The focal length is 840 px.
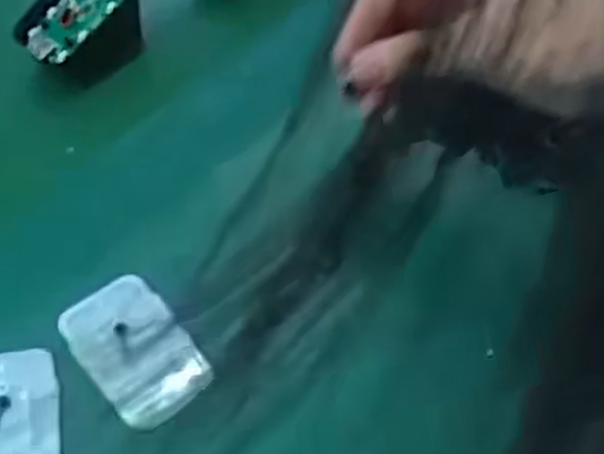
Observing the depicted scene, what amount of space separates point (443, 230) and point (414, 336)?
62mm

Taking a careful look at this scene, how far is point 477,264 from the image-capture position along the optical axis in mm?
408

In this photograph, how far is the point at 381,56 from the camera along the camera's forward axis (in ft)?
1.18

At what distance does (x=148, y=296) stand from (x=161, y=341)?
0.077 ft

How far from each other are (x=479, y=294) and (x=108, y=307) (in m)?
0.17

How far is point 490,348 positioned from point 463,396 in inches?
1.06

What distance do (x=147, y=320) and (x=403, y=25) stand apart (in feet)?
0.57

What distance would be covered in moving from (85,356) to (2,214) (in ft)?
1.88

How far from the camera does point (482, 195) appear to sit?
0.44 m

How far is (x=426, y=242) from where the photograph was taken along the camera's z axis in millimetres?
421

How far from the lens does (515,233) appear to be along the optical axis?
1.367 ft

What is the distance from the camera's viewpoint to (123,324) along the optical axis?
37.4 centimetres

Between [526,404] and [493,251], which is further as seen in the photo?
[493,251]

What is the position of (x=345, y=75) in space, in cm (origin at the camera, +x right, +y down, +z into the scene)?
(1.8, -6.4, 36.1)

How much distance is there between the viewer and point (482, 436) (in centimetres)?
36.0

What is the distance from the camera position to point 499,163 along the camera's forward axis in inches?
17.46

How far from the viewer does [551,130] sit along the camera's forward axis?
17.42 inches

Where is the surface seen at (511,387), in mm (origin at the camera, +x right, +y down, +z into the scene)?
(92, 71, 368)

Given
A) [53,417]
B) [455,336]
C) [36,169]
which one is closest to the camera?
[53,417]

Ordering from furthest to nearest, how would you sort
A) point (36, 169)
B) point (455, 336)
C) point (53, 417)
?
point (36, 169), point (455, 336), point (53, 417)

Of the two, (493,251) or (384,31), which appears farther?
(493,251)

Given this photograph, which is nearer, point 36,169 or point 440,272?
point 440,272

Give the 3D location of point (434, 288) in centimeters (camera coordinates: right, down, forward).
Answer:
(6.4, 3.0, 40.5)
